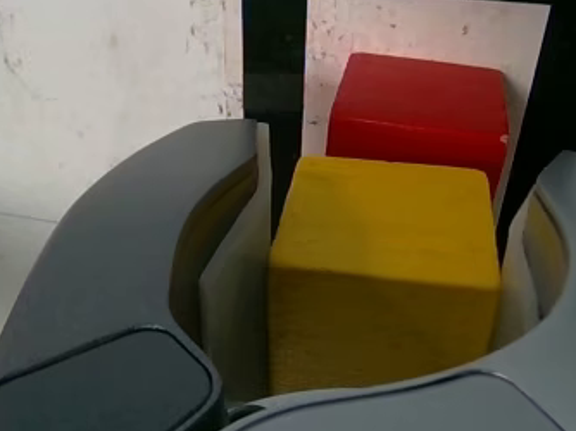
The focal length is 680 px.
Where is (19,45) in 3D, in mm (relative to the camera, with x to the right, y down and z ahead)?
(-83, -52, 202)

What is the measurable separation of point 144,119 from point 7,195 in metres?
0.068

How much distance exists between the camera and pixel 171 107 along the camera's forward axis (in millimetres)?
204

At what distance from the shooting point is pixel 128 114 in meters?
0.209

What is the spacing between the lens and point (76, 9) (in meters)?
0.191

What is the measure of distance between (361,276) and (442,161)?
53mm

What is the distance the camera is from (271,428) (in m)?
0.062

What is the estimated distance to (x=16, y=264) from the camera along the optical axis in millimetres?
257

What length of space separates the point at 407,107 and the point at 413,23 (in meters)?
0.032

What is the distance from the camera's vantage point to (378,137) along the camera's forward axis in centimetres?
15.2

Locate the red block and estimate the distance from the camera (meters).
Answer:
[419,104], 0.158 meters

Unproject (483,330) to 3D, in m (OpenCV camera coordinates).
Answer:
(0.031, 0.018, 0.110)

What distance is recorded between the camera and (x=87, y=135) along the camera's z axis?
21.6 centimetres

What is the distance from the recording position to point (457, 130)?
5.85 inches

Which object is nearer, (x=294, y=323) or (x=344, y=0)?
(x=294, y=323)

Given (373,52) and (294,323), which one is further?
(373,52)

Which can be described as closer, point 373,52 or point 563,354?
point 563,354
